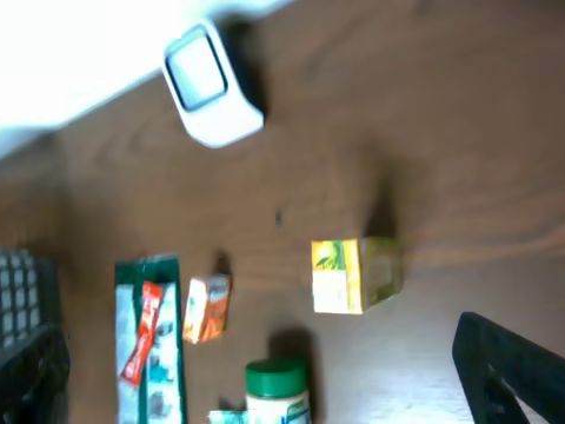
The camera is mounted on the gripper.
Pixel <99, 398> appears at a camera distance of 600 mm.
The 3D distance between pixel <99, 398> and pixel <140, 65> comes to 536 mm.
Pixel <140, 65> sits 561 mm from the camera.
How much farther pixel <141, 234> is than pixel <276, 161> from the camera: 103 mm.
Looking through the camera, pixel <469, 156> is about 375 mm away.
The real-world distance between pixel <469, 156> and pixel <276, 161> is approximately 210 mm.
